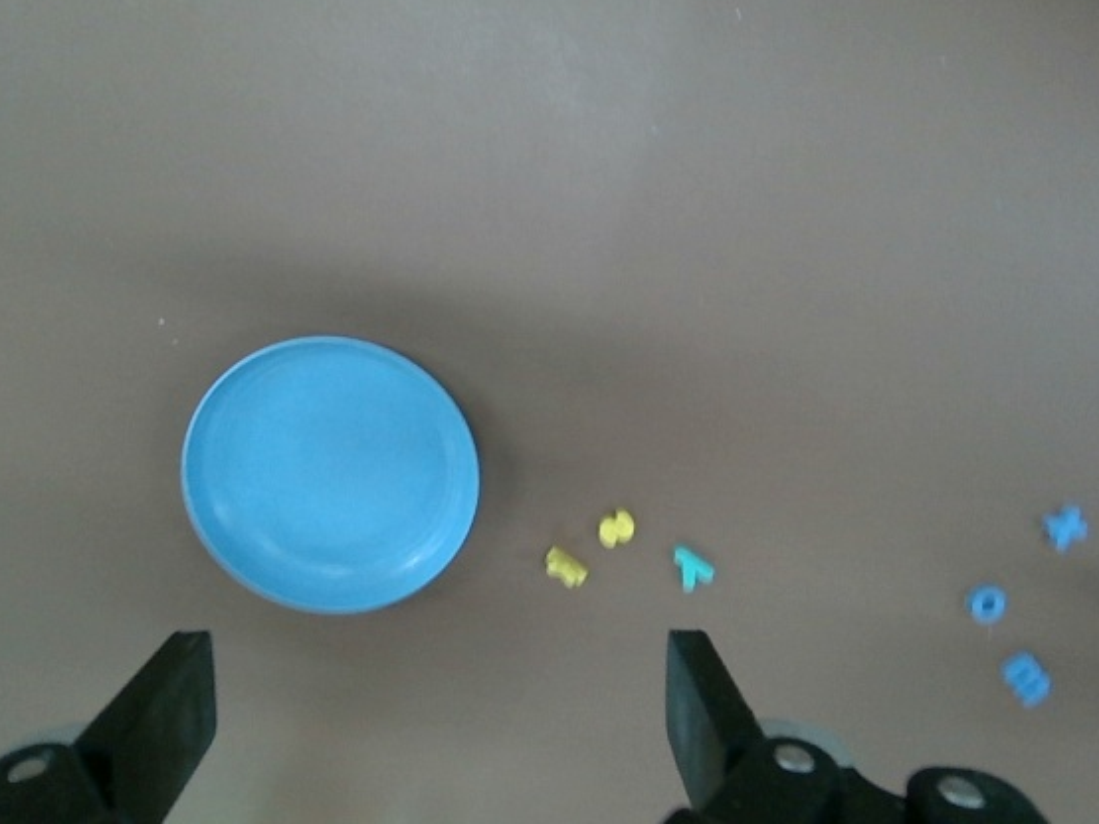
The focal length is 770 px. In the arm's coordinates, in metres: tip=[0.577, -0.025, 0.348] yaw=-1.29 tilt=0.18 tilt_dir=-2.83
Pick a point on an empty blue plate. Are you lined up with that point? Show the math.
Empty blue plate: pixel (331, 472)
Spot straight below the gripper: (471, 304)
Error right in the image ≈ -0.100 m
Error up in the image ≈ -0.116 m
Image right, in the arm's axes = (cos(yaw), sin(yaw)) = (cos(-1.29), sin(-1.29)) = (0.277, -0.961)
Image up, in the arm's axes = (-sin(yaw), cos(yaw)) = (0.961, 0.277)
Move = error right · image right + error up · image up = -0.100 · (0.277, -0.961) + (-0.116) · (0.961, 0.277) = (-0.139, 0.064) m
Target = tip + move = (0.577, -0.025) + (-0.139, 0.064) = (0.438, 0.039) m
Length of the move = √((-0.139)² + 0.064²) = 0.153 m
Lined up (within 0.02 m)? 0.153 ≥ 0.02, so no
